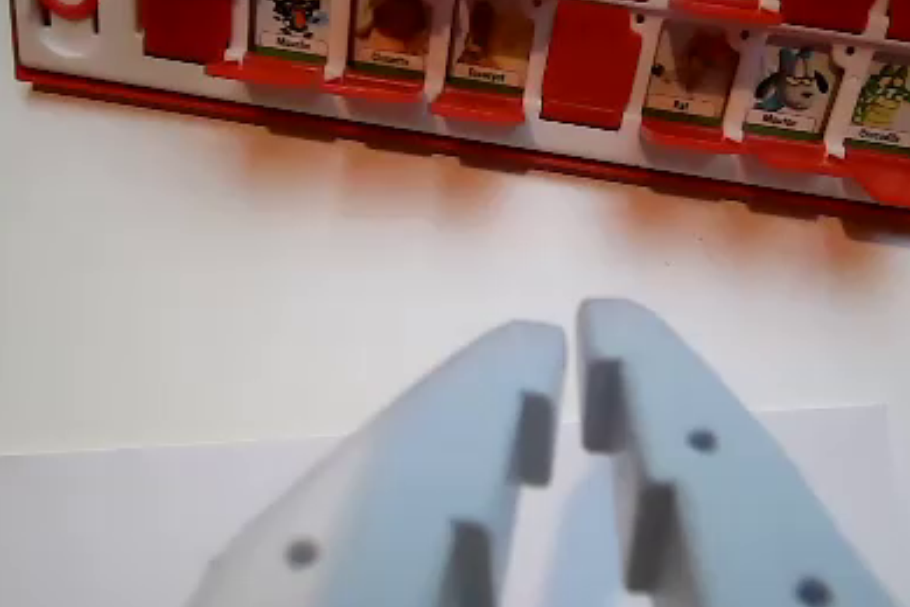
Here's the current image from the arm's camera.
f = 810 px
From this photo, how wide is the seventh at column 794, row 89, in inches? Best guess: 0.9 in.
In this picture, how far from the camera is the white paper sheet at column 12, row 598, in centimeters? Maybe 20.9 cm.
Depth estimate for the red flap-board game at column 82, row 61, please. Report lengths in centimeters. It's about 26.2 cm away.
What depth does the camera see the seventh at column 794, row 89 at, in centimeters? I'd estimate 24.5 cm.
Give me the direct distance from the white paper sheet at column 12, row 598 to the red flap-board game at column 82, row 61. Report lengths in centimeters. About 16.0 cm, straight-line.
